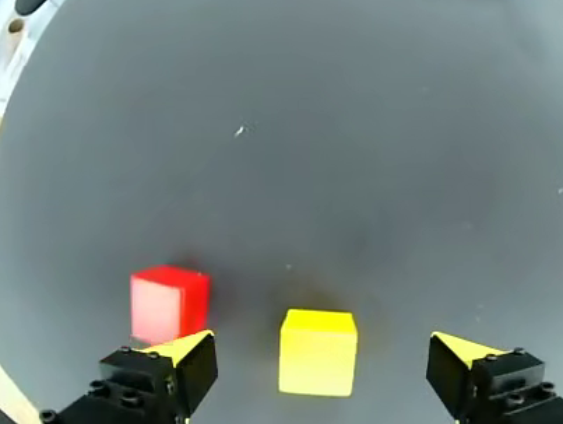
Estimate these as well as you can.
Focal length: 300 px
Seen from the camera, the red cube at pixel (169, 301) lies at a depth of 5in.
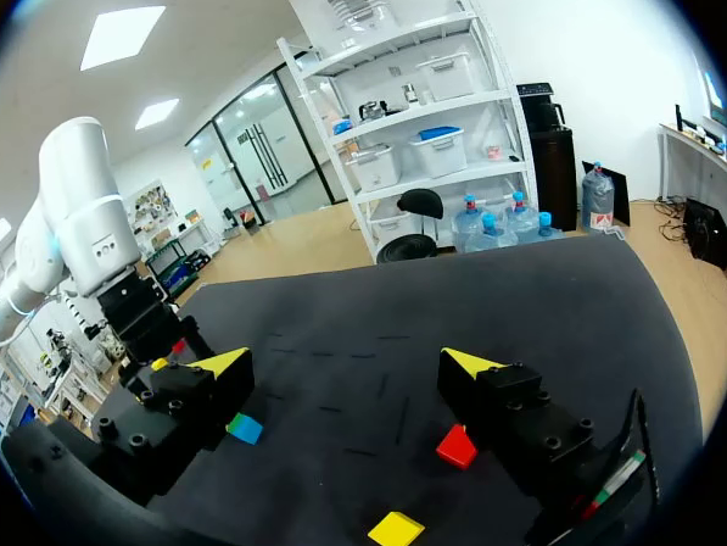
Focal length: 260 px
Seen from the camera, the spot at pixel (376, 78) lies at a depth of 57in.
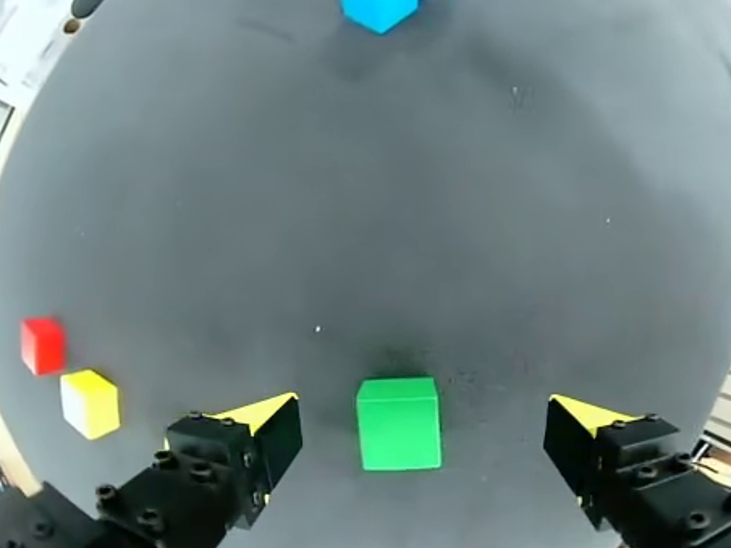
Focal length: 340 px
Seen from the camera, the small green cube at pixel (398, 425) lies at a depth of 4in.
